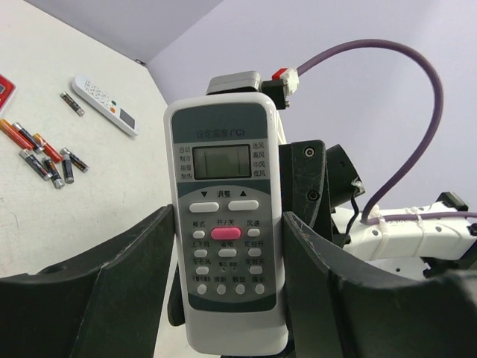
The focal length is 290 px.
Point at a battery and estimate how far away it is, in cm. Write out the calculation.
Pixel: (28, 156)
Opposite edges: (22, 150), (48, 178)
Size in the image = √((48 − 22)² + (178 − 150)²) = 38 px
True size ≈ 4.3 cm
Depth = focal length × true size ÷ size in the image = 290 × 4.3 ÷ 38 = 32.8 cm
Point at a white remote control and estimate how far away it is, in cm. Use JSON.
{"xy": [98, 98], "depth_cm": 51.4}
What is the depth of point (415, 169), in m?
0.71
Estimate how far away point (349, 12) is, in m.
0.73
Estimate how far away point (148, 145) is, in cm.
62.5
